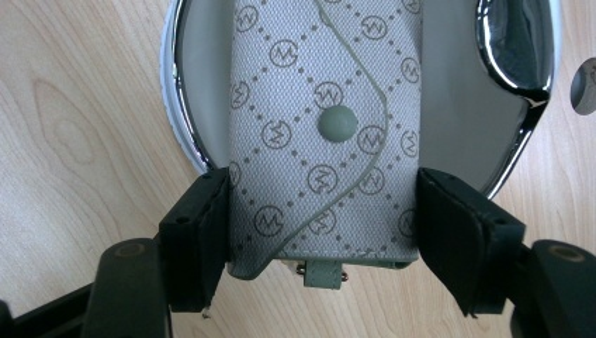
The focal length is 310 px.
measured depth of point (404, 158) - 3.4 inches.
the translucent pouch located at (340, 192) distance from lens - Not in the image.
spatial distance point (339, 259) to point (284, 80) - 2.1 inches.
grey pouch visible - Yes.
